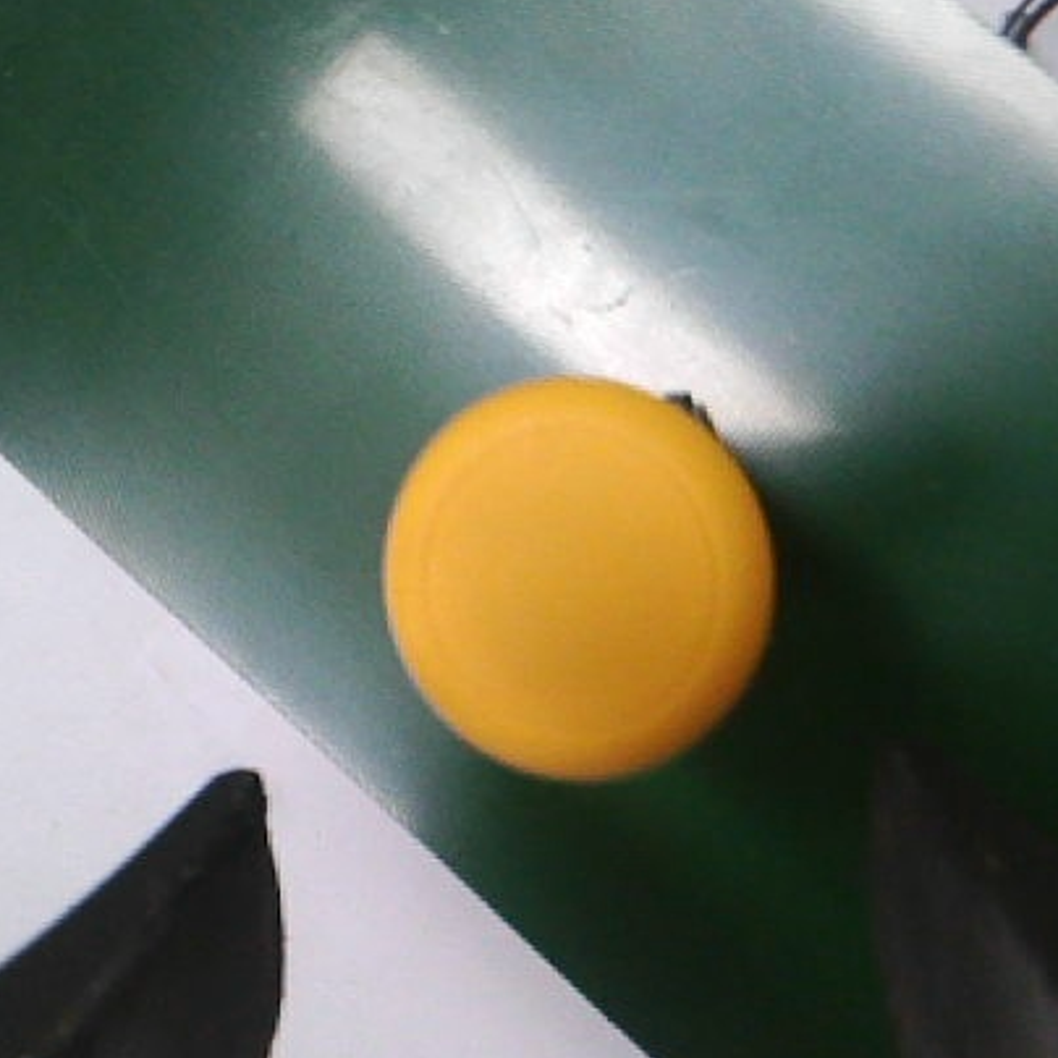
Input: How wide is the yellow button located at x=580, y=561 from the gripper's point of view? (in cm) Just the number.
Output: 3.8
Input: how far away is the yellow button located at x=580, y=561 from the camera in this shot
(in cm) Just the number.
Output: 12.0
